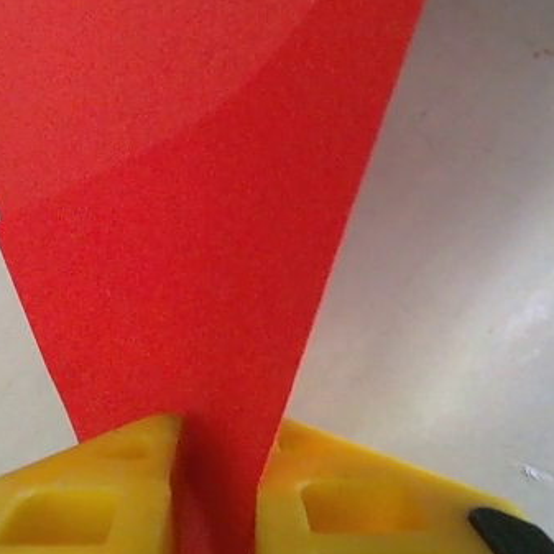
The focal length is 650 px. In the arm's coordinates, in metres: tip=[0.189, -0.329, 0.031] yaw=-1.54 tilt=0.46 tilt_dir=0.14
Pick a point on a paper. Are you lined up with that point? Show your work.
Paper: pixel (170, 92)
Spot straight below the gripper: (213, 446)
Error right in the picture ≈ -0.006 m
Error up in the picture ≈ 0.053 m
Picture right, in the arm's axes = (cos(yaw), sin(yaw)) = (cos(-1.54), sin(-1.54)) = (0.031, -1.000)
Picture up, in the arm's axes = (-sin(yaw), cos(yaw)) = (1.000, 0.031)
Move = error right × picture right + error up × picture up = -0.006 × (0.031, -1.000) + 0.053 × (1.000, 0.031) = (0.053, 0.008) m
New position = tip + move = (0.189, -0.329) + (0.053, 0.008) = (0.242, -0.321) m
Length of the move = √(0.053² + 0.008²) = 0.054 m
Lined up (within 0.02 m)? 0.054 ≥ 0.02, so no
